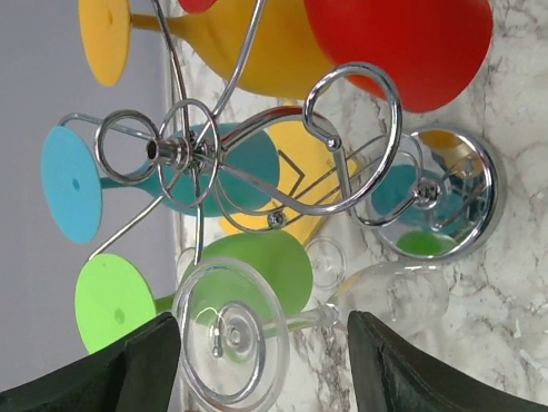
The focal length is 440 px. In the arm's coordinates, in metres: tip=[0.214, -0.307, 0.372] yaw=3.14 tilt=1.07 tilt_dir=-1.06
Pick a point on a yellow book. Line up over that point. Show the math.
Yellow book: at (306, 160)
Going straight down, the gripper lands at: (521, 282)
Offset right in the image ≈ -0.244 m
Offset up in the image ≈ 0.152 m
Image right, in the arm's axes = (cos(yaw), sin(yaw)) = (cos(3.14), sin(3.14)) = (-1.000, 0.002)
Image up, in the arm's axes = (-sin(yaw), cos(yaw)) = (-0.002, -1.000)
Move = offset right · image right + offset up · image up = -0.244 · (-1.000, 0.002) + 0.152 · (-0.002, -1.000) = (0.244, -0.152) m
New position = tip + move = (0.214, -0.307) + (0.244, -0.152) = (0.458, -0.459) m
Length of the move = √(0.244² + (-0.152)²) = 0.287 m
Already lined up (within 0.02 m)? 0.287 ≥ 0.02, so no
